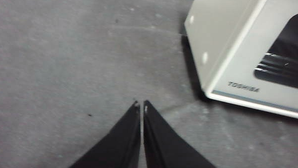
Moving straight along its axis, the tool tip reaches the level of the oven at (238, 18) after 0.14 meters.
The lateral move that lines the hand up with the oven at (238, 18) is 0.10 meters to the right.
